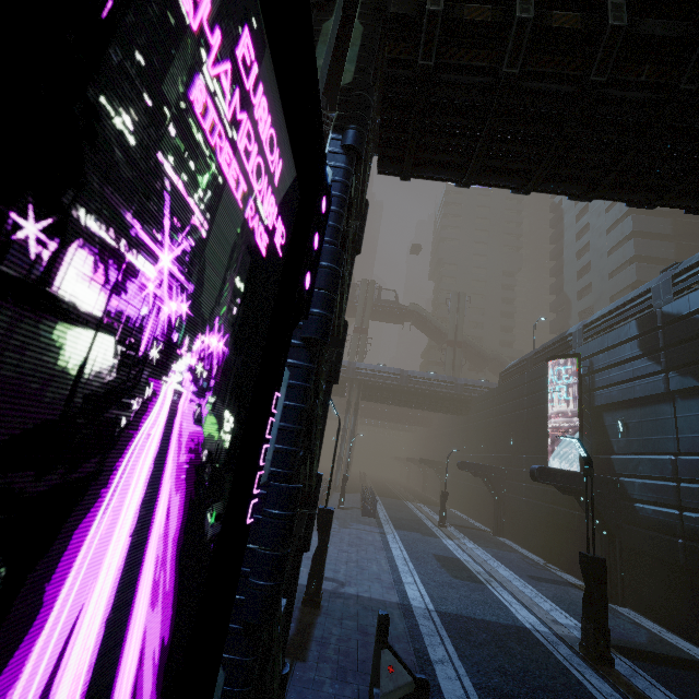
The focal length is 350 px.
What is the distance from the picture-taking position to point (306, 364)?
4246mm

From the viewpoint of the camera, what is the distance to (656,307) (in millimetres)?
15125

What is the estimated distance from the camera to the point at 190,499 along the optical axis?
4.46 feet

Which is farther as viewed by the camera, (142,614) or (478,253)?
(478,253)

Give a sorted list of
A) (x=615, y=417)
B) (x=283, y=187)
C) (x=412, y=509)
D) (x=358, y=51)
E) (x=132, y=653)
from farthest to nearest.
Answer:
1. (x=412, y=509)
2. (x=615, y=417)
3. (x=358, y=51)
4. (x=283, y=187)
5. (x=132, y=653)

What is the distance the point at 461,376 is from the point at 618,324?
4704 centimetres

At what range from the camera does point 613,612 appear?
13.3 meters

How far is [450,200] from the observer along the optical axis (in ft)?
249

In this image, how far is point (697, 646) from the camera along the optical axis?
11312 millimetres

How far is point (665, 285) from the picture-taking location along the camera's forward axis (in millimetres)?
14828

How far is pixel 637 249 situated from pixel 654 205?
38.6 meters

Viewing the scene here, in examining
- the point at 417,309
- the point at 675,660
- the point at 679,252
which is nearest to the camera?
the point at 675,660

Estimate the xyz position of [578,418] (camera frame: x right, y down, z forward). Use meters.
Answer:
(12.61, 3.82, 19.27)

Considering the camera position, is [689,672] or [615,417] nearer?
[689,672]

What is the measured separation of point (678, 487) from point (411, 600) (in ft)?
34.4

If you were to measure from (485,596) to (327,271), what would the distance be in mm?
13795

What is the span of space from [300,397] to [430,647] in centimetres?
831

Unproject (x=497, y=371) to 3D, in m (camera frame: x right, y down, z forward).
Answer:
(23.29, 3.52, 55.00)

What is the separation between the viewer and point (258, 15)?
133 cm

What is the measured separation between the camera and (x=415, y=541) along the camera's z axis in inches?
777

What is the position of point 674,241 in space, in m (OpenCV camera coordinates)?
(35.88, -11.88, 38.59)

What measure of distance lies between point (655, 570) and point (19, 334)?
63.5 feet

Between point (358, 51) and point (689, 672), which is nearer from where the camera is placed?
point (358, 51)
